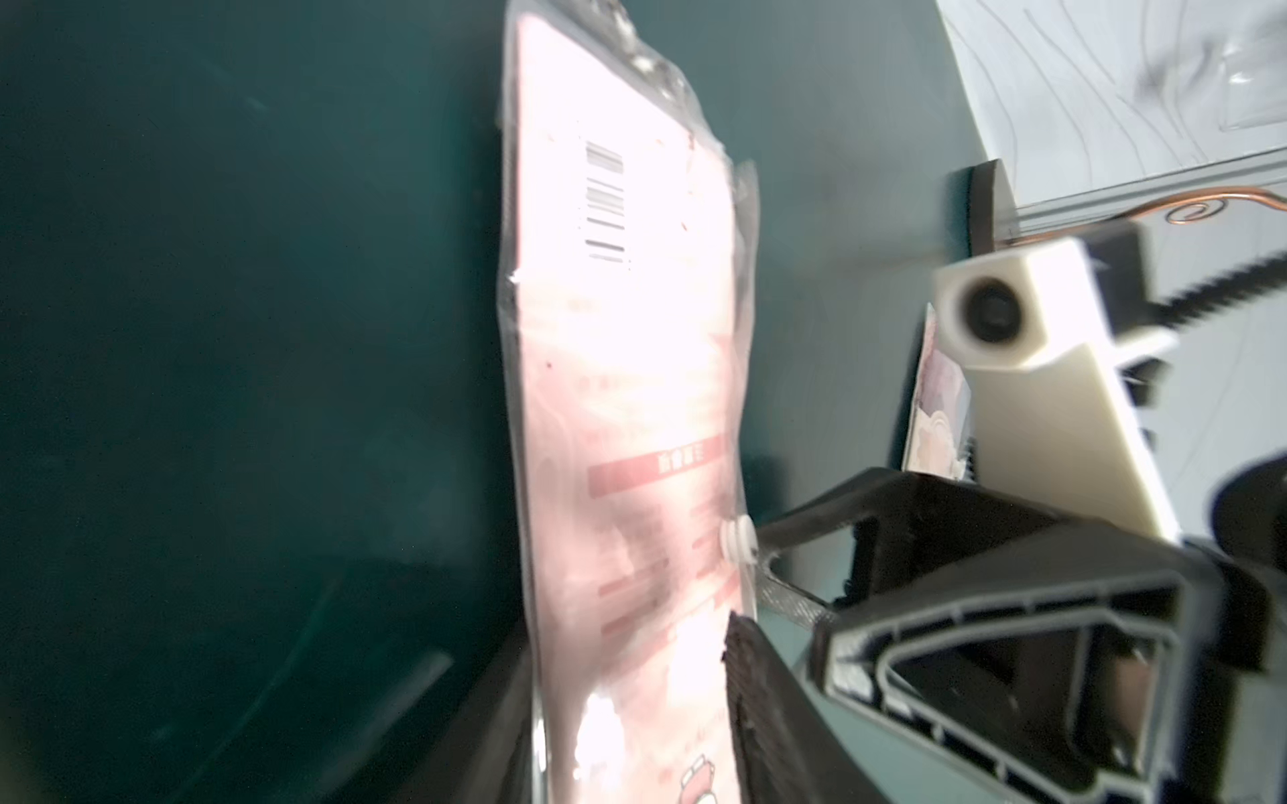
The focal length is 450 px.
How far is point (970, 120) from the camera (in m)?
0.436
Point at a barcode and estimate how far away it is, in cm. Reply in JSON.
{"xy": [605, 165], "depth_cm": 9.5}
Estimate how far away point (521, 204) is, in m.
0.080
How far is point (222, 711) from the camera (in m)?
0.061
